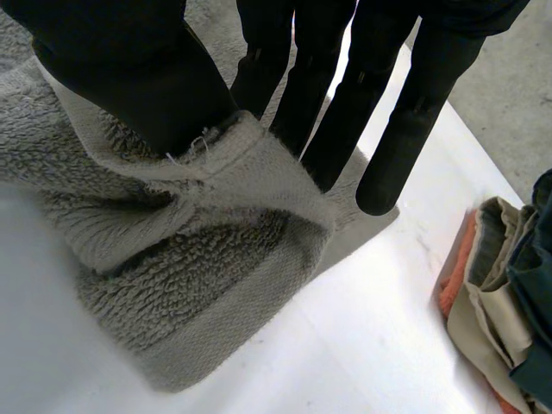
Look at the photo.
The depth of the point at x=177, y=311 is 137 millimeters.
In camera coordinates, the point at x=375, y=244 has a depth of 259 millimeters.
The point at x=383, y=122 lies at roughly 368 millimeters from the camera.
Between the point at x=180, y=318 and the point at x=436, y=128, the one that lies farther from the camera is the point at x=436, y=128.
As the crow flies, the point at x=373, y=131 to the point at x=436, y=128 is 181 millimeters.
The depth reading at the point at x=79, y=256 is 133 millimeters.
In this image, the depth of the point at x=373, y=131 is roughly 345 millimeters.
